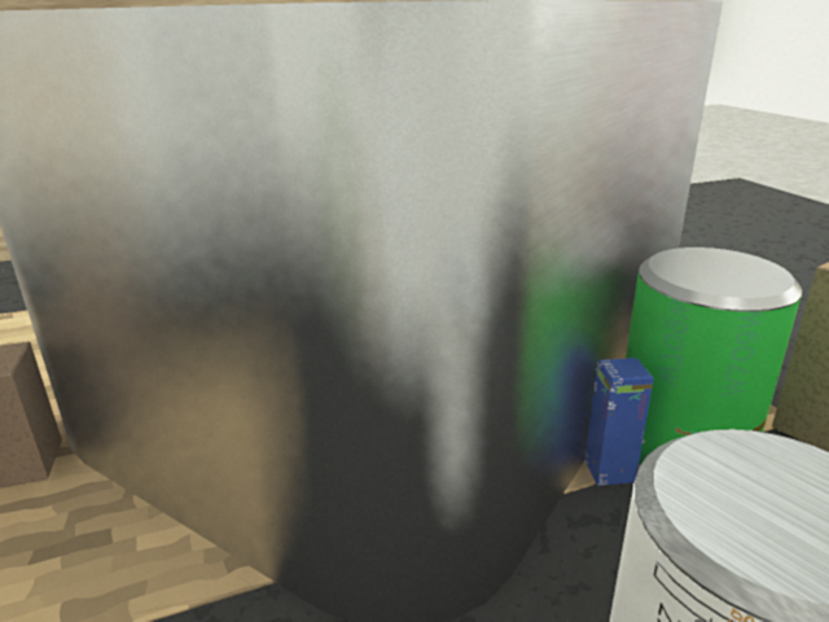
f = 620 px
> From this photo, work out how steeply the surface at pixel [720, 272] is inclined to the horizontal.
Approx. 0 deg
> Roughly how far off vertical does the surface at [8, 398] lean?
Approx. 0 deg
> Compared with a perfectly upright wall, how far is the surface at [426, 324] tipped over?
Approx. 0 deg
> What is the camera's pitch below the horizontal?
Approx. 26 deg
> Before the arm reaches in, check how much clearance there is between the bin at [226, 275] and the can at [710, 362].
Approx. 0.2 inches
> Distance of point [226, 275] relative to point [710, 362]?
Approx. 8.7 inches
